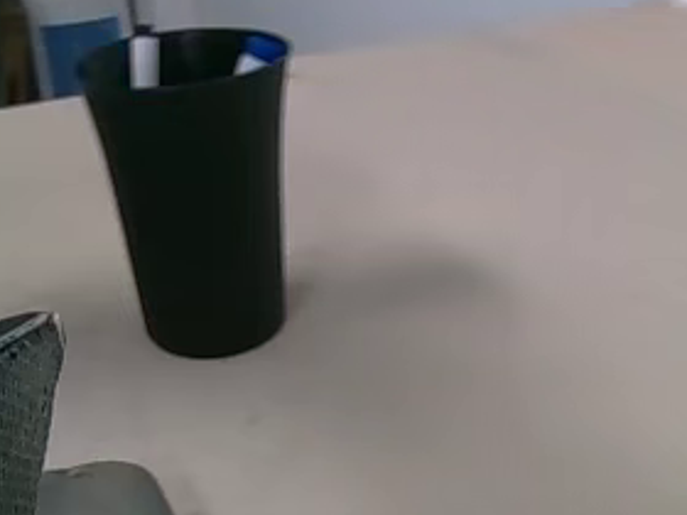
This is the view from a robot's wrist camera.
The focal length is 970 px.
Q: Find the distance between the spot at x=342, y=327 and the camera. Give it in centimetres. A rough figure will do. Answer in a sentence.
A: From the lens, the spot at x=342, y=327 is about 40 cm away.
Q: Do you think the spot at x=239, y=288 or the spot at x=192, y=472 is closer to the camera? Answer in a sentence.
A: Between the spot at x=239, y=288 and the spot at x=192, y=472, the one that comes first in depth is the spot at x=192, y=472.
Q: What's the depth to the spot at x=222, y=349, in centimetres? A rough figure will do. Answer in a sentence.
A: The photo places the spot at x=222, y=349 at a depth of 38 cm.
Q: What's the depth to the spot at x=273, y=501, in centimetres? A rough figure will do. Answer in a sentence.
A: The spot at x=273, y=501 sits 31 cm from the camera.
